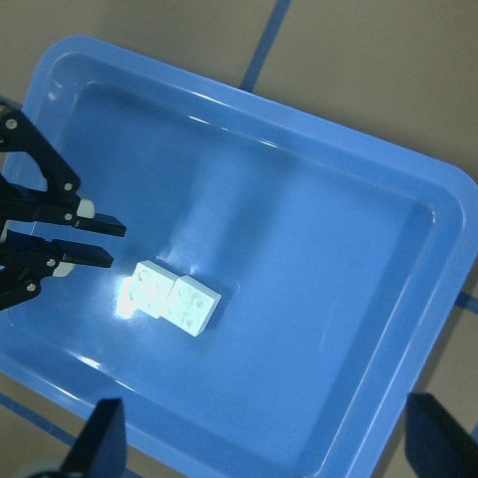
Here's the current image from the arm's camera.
Query: Which direction and how far sideways to align the fingertips with the white block located at 191,303?
a. left by 3.9 cm
b. right by 3.9 cm
Result: a
Query: how far forward must the claw go to be level with the white block located at 191,303
a. 17.3 cm
b. 10.5 cm
Result: a
